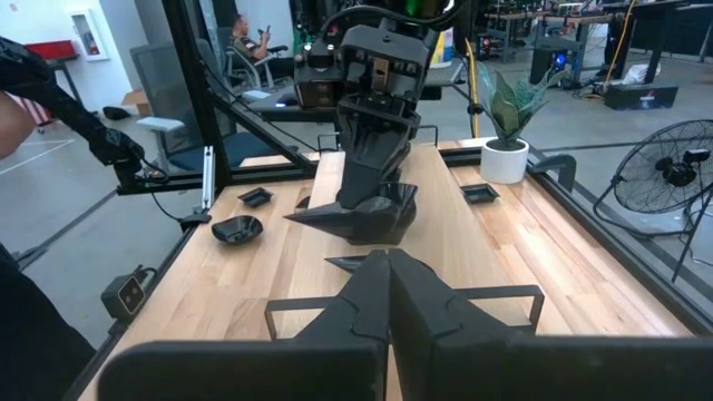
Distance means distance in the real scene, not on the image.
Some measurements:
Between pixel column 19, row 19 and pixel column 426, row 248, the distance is six hundred two centimetres.
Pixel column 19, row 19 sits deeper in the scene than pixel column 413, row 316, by four hundred seventeen centimetres.
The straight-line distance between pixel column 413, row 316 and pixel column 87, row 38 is five hundred ninety-eight centimetres.
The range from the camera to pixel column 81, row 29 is four hundred forty-eight centimetres.
